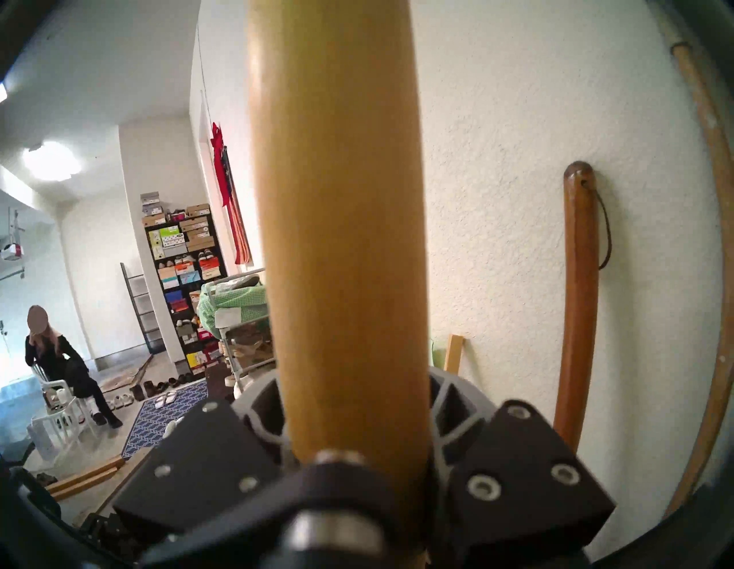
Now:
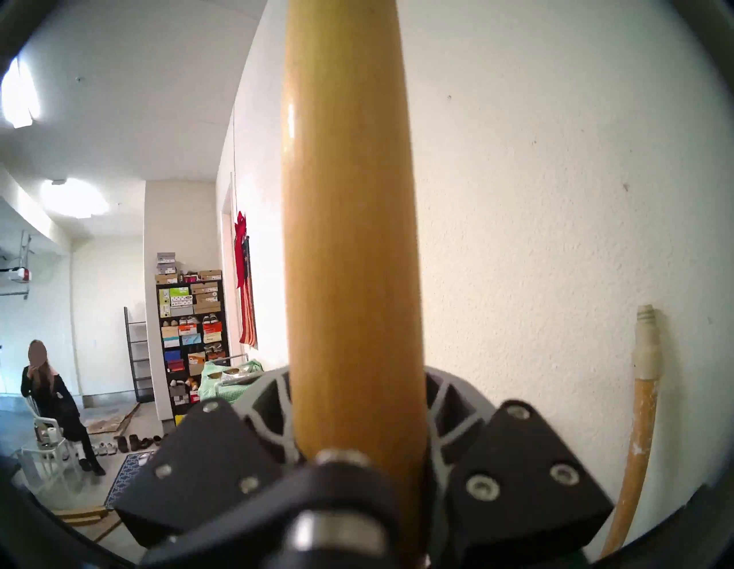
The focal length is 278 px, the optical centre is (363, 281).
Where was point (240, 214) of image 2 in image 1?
[214, 125]
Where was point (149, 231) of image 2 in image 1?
[129, 175]
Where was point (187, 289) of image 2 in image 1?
[177, 228]
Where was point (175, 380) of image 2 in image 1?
[181, 319]
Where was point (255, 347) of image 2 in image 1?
[250, 263]
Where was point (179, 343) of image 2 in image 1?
[178, 283]
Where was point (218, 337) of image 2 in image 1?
[217, 272]
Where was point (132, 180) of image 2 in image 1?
[105, 128]
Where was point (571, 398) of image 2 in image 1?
[613, 121]
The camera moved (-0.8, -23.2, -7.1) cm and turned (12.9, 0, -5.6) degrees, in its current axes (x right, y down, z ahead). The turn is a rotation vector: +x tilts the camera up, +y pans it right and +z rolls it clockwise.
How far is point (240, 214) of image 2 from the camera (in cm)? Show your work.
Match in image 1: (214, 125)
Lens distortion: too large to triangulate
Estimated depth ≈ 200.9 cm
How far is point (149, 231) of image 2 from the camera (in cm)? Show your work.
Match in image 1: (129, 175)
Lens distortion: too large to triangulate
Estimated depth ≈ 319.5 cm
